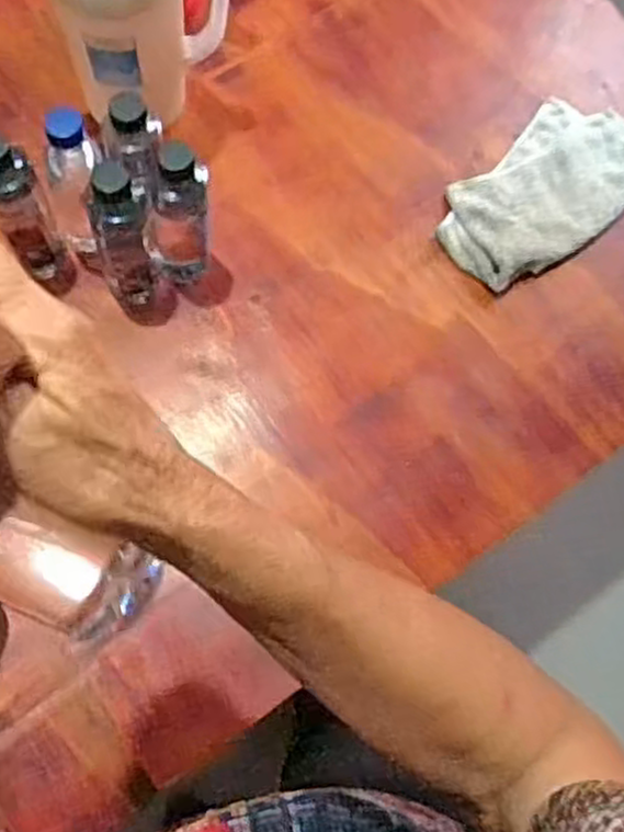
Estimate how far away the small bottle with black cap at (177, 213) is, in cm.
75.9
